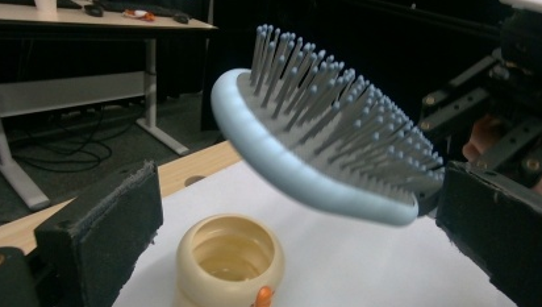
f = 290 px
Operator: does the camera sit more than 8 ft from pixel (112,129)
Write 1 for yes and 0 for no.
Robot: 0
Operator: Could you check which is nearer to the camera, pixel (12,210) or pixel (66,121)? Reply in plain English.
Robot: Between pixel (12,210) and pixel (66,121), the one more in the foreground is pixel (12,210).
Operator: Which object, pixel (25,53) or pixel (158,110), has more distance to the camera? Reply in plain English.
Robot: Of pixel (25,53) and pixel (158,110), the more remote from the camera is pixel (158,110).
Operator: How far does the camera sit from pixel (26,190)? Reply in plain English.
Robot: The depth at pixel (26,190) is 4.0 ft.
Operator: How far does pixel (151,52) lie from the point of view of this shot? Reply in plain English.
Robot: The camera is separated from pixel (151,52) by 5.3 ft.
